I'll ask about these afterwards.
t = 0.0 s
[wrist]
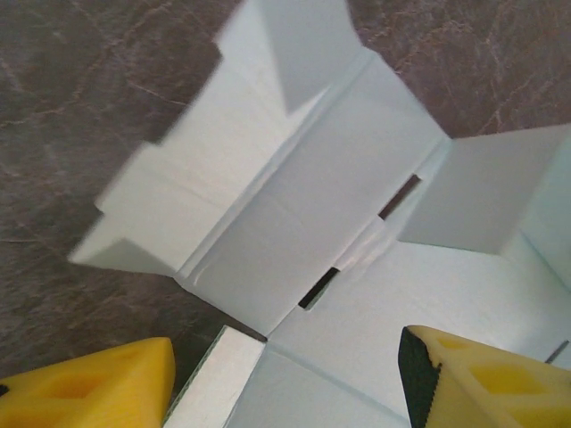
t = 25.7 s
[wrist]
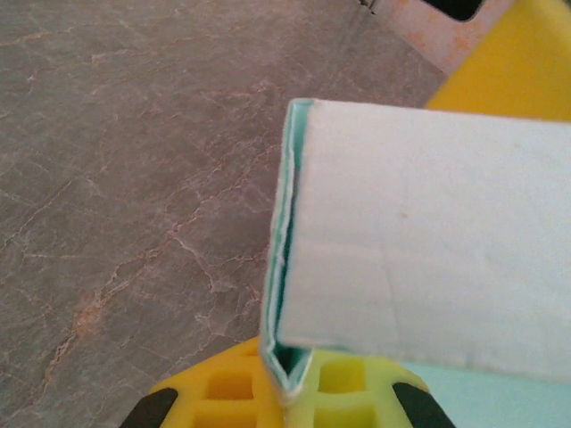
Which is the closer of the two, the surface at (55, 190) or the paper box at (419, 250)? The paper box at (419, 250).
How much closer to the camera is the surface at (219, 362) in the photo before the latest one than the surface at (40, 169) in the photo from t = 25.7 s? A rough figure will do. 8 centimeters.
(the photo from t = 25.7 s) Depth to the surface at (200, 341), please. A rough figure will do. 17 centimeters.
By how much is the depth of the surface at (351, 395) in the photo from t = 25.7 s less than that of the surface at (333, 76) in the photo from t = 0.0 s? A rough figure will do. 4 centimeters.
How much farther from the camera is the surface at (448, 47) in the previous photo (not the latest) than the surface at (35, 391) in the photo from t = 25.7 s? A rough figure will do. 5 centimeters.
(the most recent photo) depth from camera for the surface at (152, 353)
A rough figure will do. 16 centimeters.
